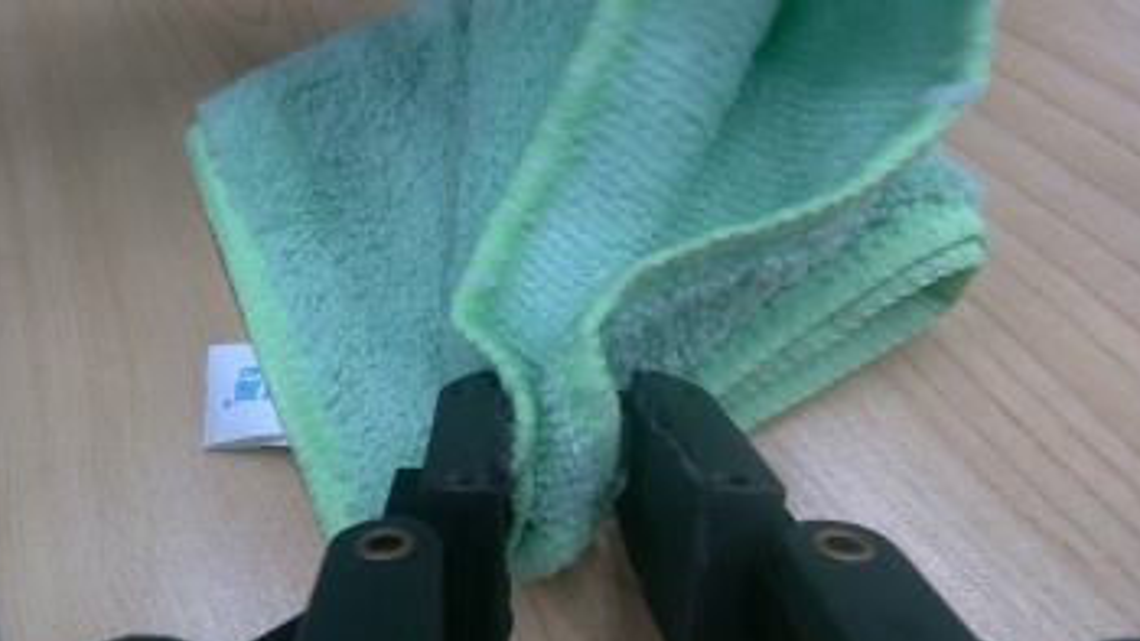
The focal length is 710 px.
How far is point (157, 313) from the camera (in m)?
0.154
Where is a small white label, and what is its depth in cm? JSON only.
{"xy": [242, 414], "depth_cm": 13.2}
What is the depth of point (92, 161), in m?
0.184
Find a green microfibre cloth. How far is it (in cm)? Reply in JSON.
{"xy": [568, 193], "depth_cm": 9.1}
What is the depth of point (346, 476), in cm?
10.3
